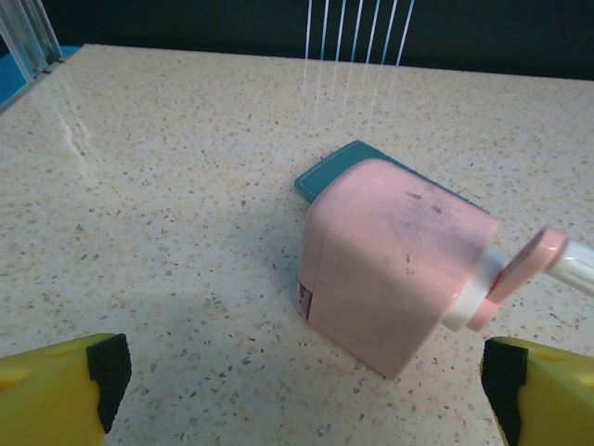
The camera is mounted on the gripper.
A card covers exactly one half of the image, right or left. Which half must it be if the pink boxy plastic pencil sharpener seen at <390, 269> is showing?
left
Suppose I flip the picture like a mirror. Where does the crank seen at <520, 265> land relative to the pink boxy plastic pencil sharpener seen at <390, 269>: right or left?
left
